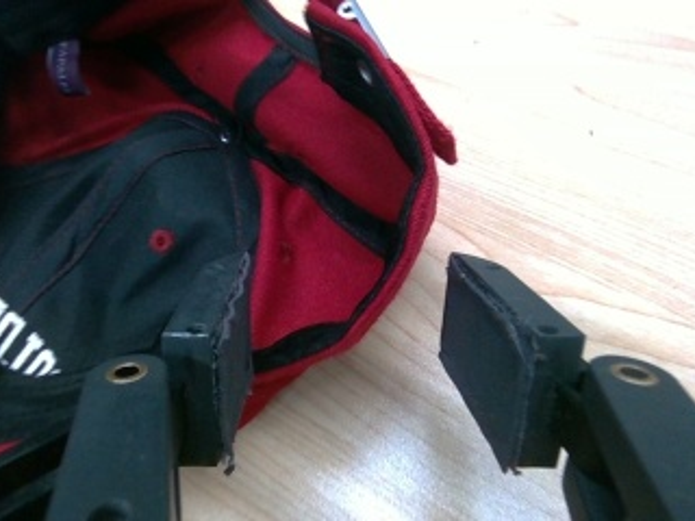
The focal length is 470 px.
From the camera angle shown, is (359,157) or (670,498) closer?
(670,498)

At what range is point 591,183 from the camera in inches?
6.96

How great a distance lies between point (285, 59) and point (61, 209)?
10.2 centimetres

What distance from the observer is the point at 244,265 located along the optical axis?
0.095 metres

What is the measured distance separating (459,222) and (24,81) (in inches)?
7.15

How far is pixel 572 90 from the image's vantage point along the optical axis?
8.17 inches

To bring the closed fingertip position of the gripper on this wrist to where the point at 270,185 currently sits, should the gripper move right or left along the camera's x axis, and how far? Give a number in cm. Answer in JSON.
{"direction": "left", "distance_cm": 2.7}

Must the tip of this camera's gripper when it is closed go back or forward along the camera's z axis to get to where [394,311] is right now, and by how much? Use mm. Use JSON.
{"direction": "forward", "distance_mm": 38}

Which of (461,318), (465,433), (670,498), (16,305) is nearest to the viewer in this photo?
(670,498)

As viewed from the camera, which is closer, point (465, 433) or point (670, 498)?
point (670, 498)

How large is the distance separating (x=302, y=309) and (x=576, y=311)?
0.083m

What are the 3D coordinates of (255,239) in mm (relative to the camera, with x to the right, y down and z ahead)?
(-32, -7, 158)

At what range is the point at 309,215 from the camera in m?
0.166

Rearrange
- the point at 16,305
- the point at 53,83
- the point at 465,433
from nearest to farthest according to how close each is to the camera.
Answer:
the point at 465,433, the point at 16,305, the point at 53,83

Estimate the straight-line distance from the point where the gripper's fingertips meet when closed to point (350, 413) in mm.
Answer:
41

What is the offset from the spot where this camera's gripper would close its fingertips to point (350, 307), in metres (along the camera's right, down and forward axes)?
(0.002, 0.005, 0.025)

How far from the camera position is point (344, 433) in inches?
5.18

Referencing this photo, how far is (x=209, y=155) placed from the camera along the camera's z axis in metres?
0.178

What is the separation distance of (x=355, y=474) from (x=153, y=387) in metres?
0.080

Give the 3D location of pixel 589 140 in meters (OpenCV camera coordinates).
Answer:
(0.093, -0.046, 0.190)

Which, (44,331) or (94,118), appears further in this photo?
(94,118)

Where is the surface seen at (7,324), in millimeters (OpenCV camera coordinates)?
(-117, 22, 152)

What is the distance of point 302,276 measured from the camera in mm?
149

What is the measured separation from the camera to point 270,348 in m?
0.125

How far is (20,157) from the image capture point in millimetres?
185
